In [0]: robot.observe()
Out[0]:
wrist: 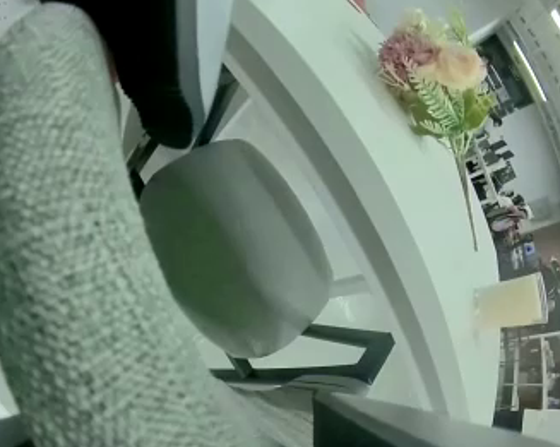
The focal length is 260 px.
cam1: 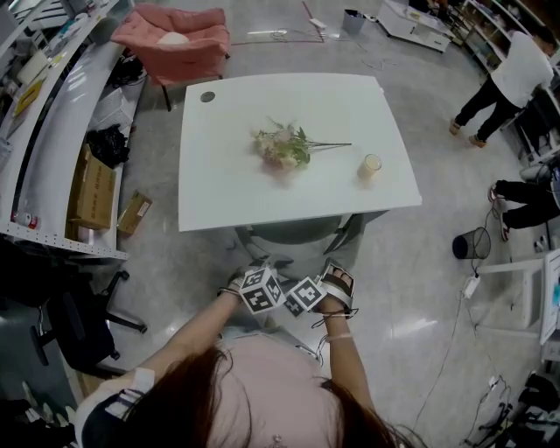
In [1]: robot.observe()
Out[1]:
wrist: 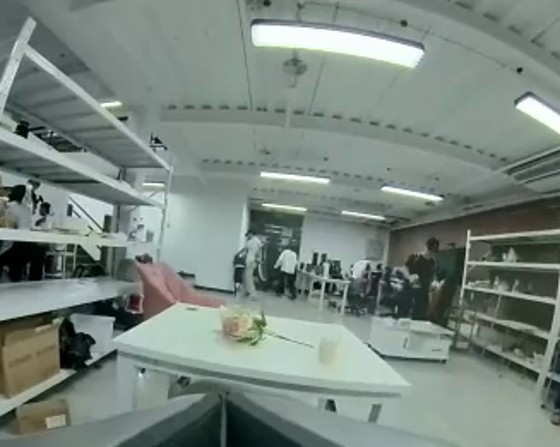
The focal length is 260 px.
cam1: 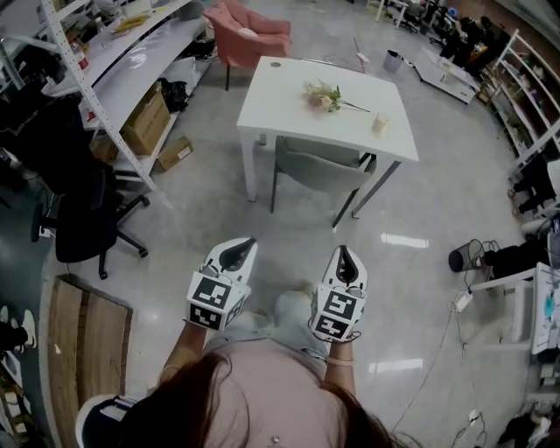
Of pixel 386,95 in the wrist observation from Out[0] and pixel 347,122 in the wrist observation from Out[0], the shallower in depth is pixel 347,122 in the wrist observation from Out[0].
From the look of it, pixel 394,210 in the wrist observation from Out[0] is 191 mm from the camera.
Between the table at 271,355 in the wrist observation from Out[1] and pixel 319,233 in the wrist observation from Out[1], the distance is 4801 mm.
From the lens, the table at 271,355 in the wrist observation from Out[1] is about 700 mm away.
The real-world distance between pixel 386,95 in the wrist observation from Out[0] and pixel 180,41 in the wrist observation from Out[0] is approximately 263 mm.
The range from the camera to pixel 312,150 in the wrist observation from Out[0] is 227 mm.
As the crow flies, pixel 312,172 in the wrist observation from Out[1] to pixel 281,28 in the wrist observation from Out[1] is 3714 mm.
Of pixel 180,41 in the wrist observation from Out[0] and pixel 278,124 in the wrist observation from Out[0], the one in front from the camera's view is pixel 180,41 in the wrist observation from Out[0].
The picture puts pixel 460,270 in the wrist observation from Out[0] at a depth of 266 mm.
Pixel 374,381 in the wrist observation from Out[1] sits 615 mm from the camera.
